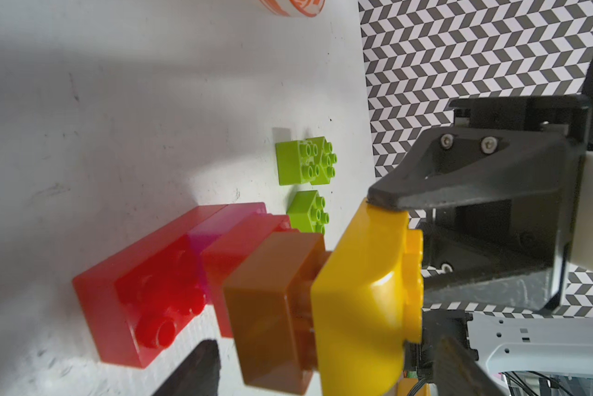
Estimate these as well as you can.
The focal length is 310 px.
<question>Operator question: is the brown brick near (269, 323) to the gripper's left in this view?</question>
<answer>Yes.</answer>
